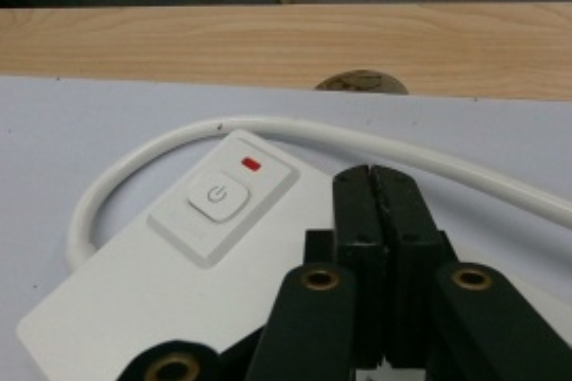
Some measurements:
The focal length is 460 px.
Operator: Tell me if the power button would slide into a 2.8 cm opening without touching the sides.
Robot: yes
